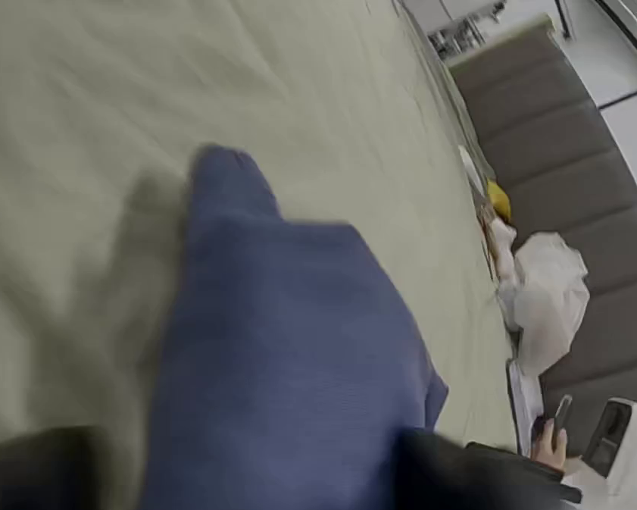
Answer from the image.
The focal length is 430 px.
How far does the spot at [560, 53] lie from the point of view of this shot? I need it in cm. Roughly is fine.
about 103 cm
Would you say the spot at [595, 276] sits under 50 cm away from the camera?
no
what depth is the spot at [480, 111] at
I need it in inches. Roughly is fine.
about 44 in
